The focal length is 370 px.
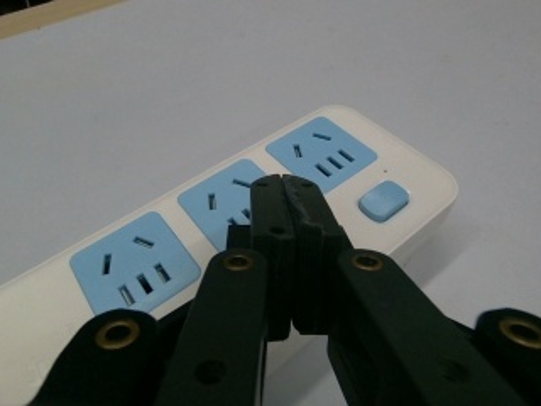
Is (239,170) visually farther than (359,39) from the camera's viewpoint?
No

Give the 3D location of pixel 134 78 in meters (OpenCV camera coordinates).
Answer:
(-0.088, -0.081, 0.234)

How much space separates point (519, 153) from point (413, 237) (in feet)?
0.347

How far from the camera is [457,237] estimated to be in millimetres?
159

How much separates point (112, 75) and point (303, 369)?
8.38 inches

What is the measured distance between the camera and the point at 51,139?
7.84 inches

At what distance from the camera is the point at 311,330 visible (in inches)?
3.27

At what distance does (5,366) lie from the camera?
0.327ft

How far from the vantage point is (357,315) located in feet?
0.220

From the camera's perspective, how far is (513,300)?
0.466ft

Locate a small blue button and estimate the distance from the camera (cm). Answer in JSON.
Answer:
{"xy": [384, 200], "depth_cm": 13.3}

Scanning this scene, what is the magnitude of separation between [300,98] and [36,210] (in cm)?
15.3

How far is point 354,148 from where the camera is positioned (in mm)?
151

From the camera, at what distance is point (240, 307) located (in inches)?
2.49

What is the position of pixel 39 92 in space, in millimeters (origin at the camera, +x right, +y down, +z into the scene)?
(-147, -71, 227)

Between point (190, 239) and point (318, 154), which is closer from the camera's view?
point (190, 239)

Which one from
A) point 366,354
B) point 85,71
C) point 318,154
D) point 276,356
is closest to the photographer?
point 366,354

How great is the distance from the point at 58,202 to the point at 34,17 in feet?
0.804
